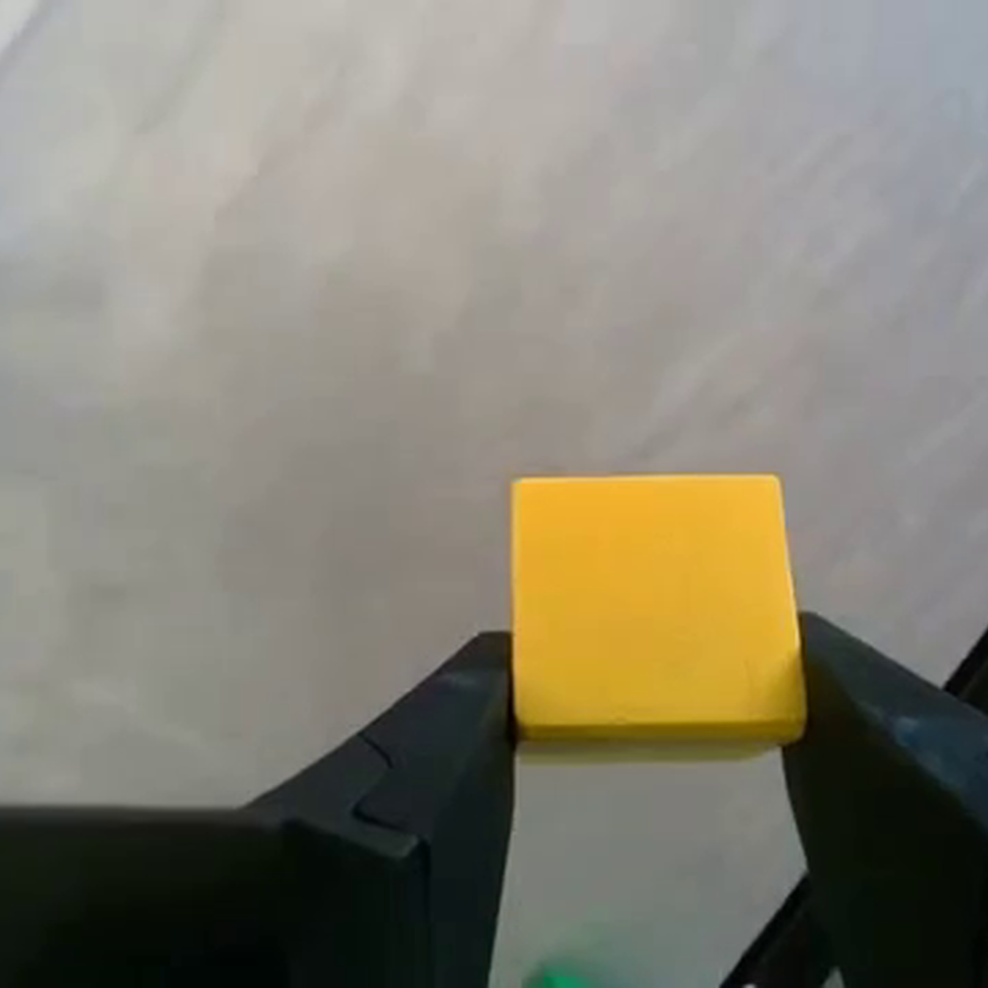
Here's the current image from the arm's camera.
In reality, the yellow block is 3.0 cm wide.
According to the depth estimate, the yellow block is 9.2 cm from the camera.
